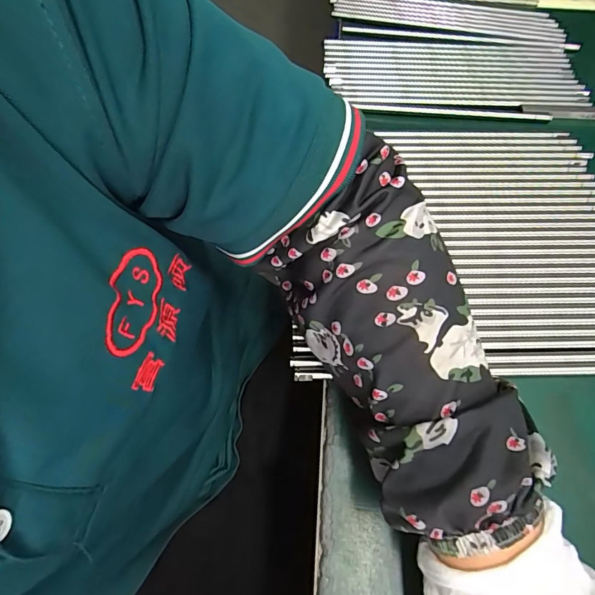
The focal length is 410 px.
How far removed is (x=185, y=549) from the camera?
0.367 m

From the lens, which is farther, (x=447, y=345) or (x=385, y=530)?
(x=385, y=530)

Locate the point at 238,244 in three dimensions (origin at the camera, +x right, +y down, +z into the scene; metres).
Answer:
(-0.029, -0.027, 0.206)

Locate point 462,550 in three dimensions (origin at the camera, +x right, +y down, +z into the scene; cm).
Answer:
(7.1, 10.8, 18.5)

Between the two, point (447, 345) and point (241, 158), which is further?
point (447, 345)

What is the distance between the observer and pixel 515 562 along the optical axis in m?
0.184

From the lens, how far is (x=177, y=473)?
11.72 inches

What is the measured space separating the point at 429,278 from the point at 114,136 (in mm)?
143

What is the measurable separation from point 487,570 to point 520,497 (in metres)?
0.034

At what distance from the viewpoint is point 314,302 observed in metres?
0.214

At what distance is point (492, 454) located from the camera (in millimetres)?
183

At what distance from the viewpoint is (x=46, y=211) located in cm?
13.8

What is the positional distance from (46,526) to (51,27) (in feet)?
0.604

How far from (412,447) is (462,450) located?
0.021 meters

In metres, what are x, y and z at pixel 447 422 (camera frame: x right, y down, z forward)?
(0.065, 0.053, 0.184)

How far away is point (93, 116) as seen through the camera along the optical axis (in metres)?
0.137

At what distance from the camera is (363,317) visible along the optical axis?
0.194 m

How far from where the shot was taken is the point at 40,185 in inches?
5.32

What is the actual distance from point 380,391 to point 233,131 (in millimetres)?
133

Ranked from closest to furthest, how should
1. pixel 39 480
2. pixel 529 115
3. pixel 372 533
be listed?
pixel 39 480 → pixel 372 533 → pixel 529 115

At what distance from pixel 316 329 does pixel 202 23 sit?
0.493 feet

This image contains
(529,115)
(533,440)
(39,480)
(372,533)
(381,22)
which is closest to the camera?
(39,480)

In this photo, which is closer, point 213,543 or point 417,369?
point 417,369
